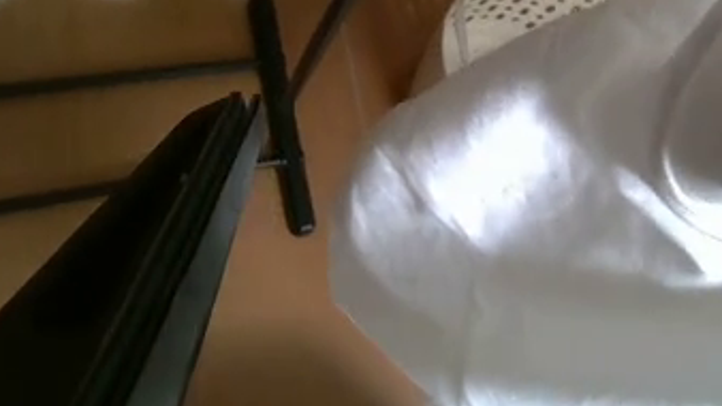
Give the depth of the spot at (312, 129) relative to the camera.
1.152 meters
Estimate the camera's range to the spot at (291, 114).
1.118 meters
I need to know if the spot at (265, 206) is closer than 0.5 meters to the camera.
nope
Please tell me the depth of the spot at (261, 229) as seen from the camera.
1.103 meters
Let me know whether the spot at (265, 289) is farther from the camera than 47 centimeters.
yep
